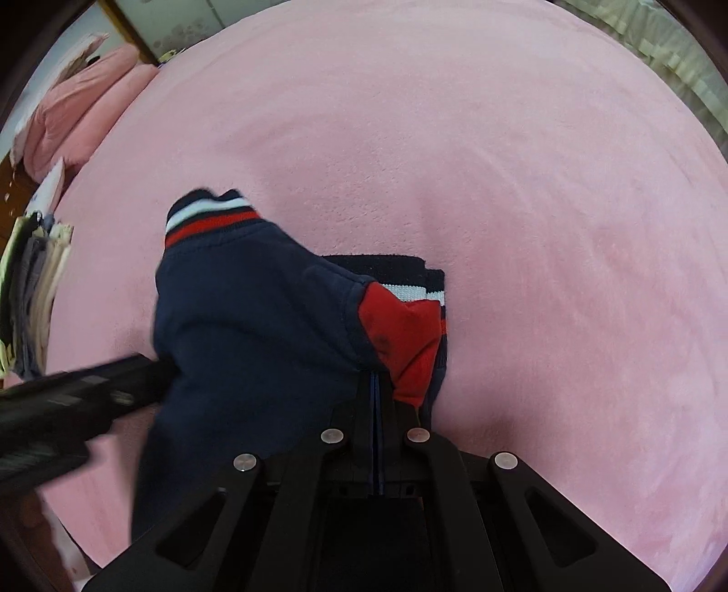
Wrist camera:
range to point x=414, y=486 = 2.7 in.
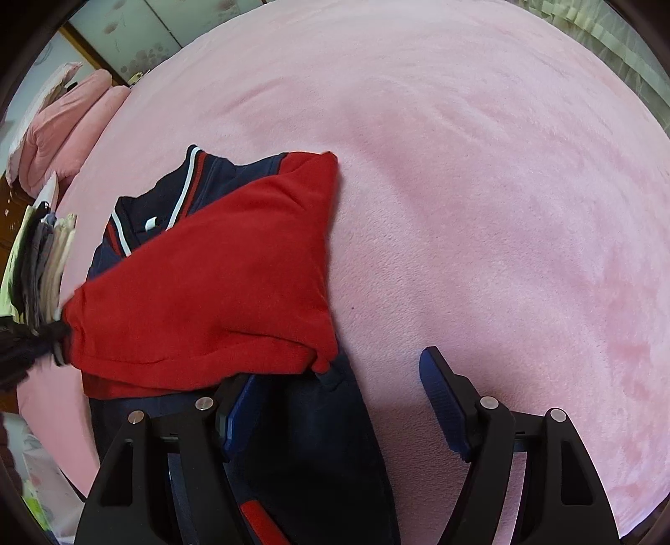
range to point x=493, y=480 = 1.6 in.
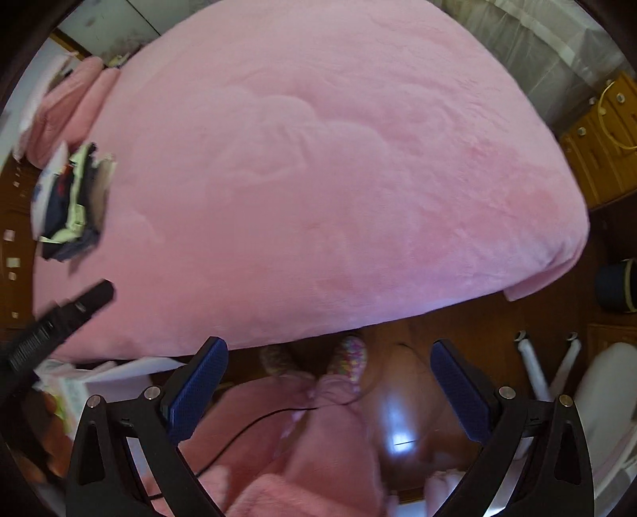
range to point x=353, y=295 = 20.4 in.
